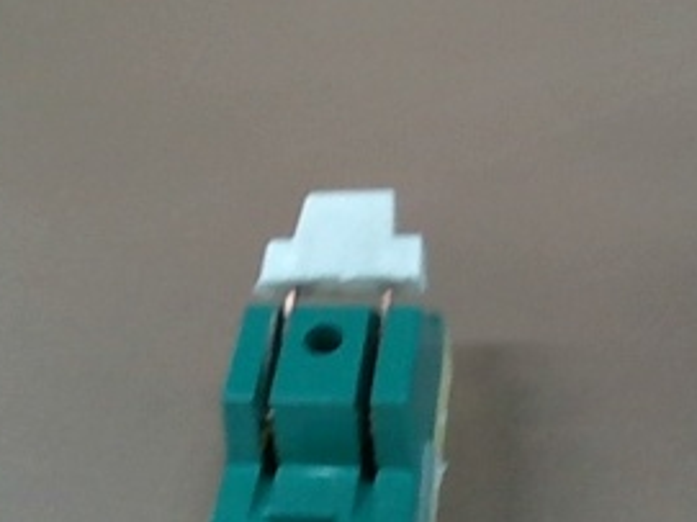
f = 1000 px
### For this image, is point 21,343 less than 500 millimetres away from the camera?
yep

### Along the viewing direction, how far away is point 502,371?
262 millimetres

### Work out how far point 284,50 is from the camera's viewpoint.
384 millimetres

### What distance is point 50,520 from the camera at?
251 millimetres

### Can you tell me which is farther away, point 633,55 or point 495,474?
point 633,55

